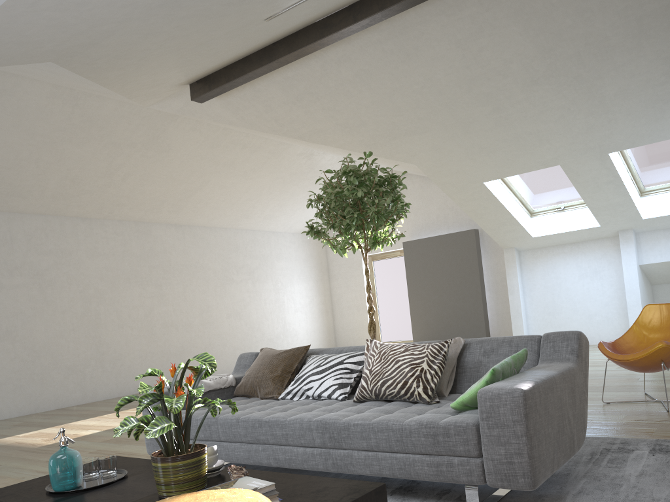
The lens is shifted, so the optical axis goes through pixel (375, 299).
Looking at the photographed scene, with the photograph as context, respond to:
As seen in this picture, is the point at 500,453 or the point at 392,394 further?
the point at 392,394

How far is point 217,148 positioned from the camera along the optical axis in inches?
336

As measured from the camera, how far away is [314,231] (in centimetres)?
415

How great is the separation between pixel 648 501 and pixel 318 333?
1079cm

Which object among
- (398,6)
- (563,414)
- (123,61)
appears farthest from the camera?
(398,6)

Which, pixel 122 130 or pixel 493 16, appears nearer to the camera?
pixel 493 16

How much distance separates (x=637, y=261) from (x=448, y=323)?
374cm

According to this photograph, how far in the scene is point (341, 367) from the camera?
11.3ft

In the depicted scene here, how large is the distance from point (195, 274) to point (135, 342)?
167 centimetres

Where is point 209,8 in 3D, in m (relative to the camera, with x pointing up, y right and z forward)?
(1.93, -1.10, 3.85)

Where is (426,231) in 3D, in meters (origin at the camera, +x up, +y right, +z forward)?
(1.39, 1.05, 11.84)

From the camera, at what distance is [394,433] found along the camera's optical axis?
256cm

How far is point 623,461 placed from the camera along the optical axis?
9.64 feet

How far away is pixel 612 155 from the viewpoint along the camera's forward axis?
7.16 m

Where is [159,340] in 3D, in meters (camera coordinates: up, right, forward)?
(-0.69, -3.57, 9.61)

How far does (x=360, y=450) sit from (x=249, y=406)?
102 centimetres

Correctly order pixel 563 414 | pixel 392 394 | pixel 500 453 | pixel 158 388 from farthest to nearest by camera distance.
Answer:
pixel 392 394 > pixel 563 414 > pixel 500 453 > pixel 158 388

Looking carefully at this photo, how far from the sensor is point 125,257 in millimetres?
9269

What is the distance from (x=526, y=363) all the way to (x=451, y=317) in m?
8.28

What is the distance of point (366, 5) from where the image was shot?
16.8 feet

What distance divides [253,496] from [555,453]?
5.92 ft

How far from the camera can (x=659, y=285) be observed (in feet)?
30.9
